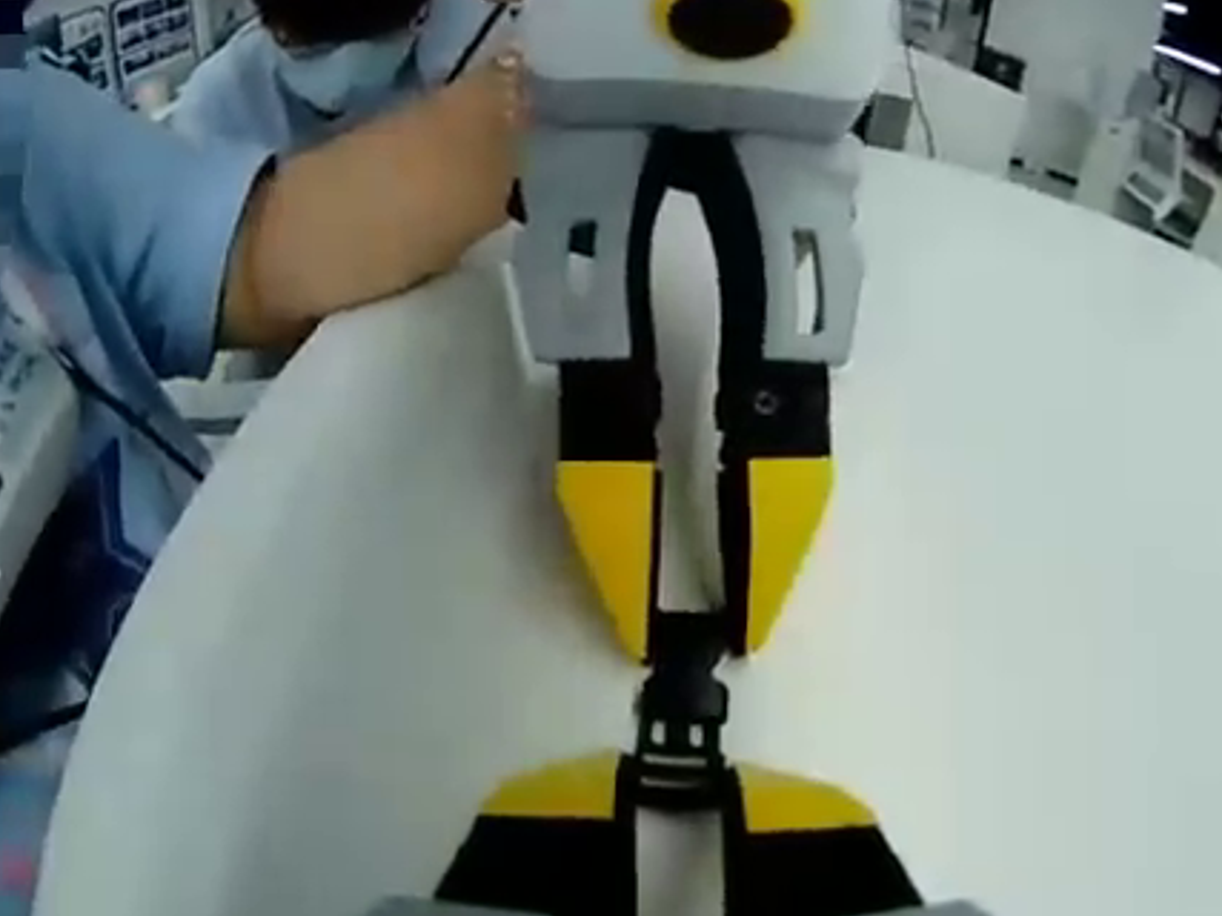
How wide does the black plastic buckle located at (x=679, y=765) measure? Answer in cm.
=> roughly 2.0 cm
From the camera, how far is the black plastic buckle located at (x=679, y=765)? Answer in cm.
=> roughly 12.8 cm
